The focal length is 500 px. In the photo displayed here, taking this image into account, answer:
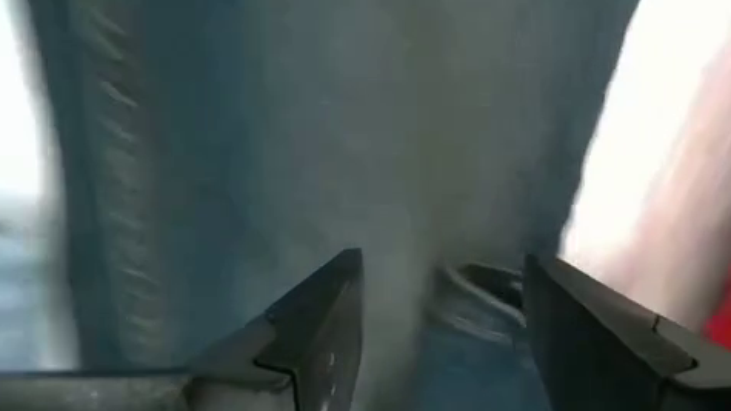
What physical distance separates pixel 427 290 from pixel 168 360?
0.11 m

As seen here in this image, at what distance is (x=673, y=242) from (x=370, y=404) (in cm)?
16.9

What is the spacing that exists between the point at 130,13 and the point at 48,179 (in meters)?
0.06

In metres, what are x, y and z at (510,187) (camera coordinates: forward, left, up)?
(0.203, -0.060, 0.008)

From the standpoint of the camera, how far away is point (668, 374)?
0.06 m

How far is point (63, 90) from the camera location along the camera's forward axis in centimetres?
16.0

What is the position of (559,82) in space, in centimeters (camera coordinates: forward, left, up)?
(19.2, -7.7, 4.9)

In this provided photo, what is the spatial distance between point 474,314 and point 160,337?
131 millimetres

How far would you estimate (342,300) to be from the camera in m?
0.08

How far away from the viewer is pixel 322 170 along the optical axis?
0.18 metres

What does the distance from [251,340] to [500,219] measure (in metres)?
0.16

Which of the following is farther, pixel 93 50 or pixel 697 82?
pixel 697 82

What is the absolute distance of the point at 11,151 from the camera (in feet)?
0.54

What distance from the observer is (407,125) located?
0.18 m

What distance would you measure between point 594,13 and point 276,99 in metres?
0.13

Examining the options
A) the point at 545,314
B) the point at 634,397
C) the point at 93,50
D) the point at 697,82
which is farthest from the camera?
the point at 697,82

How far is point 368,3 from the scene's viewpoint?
16.2 cm

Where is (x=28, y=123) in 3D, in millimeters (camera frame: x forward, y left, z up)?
(164, 108, 26)

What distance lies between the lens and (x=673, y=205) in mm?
234

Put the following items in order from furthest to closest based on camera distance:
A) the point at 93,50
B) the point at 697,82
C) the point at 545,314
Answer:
the point at 697,82 → the point at 93,50 → the point at 545,314

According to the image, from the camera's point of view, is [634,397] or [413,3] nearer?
[634,397]

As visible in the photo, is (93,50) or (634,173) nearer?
(93,50)

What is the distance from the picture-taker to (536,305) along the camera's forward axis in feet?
0.31
